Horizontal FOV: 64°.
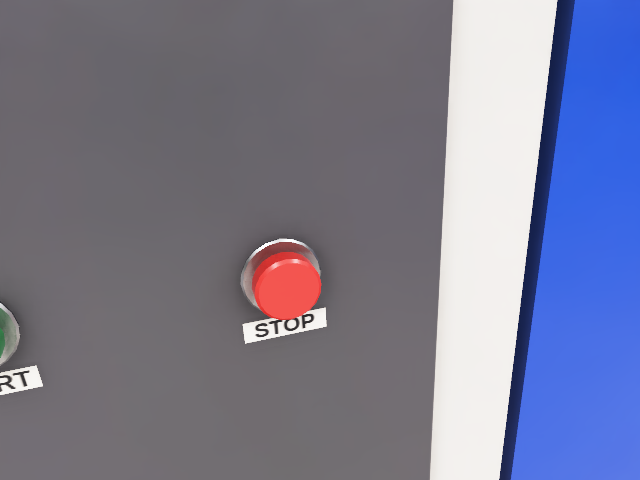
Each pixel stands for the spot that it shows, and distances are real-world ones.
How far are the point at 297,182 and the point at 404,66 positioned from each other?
4.9 centimetres

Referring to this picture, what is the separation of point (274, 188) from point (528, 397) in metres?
0.165

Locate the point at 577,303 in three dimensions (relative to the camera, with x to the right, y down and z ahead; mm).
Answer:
(115, 28, 227)

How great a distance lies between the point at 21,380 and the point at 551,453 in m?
0.245

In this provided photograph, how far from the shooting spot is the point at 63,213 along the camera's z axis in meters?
0.146

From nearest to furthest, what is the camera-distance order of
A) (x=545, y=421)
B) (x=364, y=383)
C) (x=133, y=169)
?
(x=133, y=169) → (x=364, y=383) → (x=545, y=421)

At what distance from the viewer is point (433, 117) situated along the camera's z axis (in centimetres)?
16.9

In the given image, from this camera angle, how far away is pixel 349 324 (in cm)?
19.0

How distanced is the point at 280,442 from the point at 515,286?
0.115 m

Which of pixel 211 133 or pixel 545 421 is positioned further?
pixel 545 421

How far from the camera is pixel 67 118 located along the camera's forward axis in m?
0.137

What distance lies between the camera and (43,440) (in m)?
0.170

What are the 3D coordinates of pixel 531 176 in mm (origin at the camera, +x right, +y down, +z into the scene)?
(81, -24, 194)

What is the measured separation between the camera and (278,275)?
0.524 feet

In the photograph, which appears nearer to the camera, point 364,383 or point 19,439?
point 19,439

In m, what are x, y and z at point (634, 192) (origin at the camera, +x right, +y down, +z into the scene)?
(0.132, -0.020, 0.213)

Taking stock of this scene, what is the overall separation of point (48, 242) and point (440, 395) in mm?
166

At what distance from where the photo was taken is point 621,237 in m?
0.220

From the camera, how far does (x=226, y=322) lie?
0.174 meters

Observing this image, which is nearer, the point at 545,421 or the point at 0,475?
the point at 0,475

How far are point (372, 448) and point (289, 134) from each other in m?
0.139

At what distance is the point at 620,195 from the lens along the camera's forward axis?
0.692 feet

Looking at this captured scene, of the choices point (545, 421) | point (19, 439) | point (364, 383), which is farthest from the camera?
point (545, 421)
